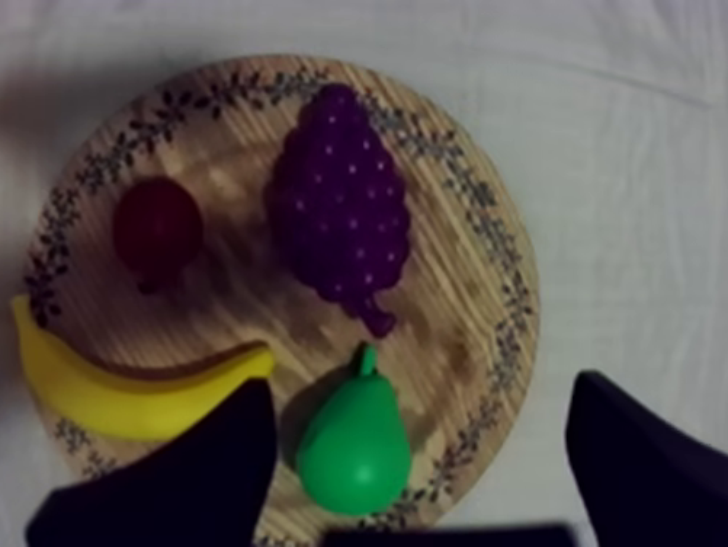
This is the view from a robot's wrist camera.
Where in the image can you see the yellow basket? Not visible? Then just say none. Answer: none
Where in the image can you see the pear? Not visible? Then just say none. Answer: column 353, row 451
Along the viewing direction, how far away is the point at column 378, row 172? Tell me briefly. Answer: 11.4 inches.
